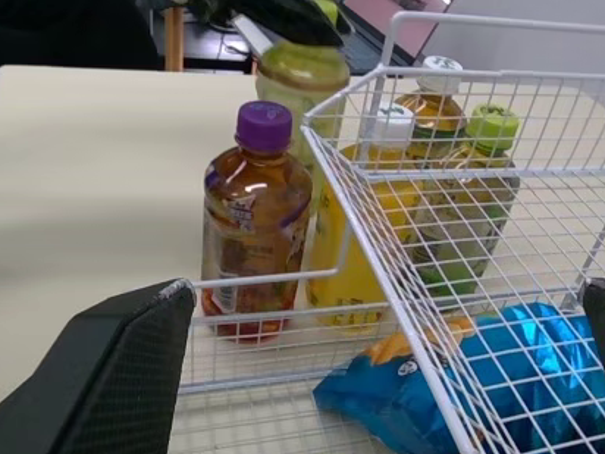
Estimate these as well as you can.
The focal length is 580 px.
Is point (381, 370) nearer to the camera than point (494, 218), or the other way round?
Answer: point (381, 370)
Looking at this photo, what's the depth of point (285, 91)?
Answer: 14.2 inches
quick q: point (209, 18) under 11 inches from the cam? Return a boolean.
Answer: false
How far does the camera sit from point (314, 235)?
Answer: 14.4 inches
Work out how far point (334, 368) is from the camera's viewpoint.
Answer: 14.0 inches
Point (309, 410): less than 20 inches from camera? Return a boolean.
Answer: true
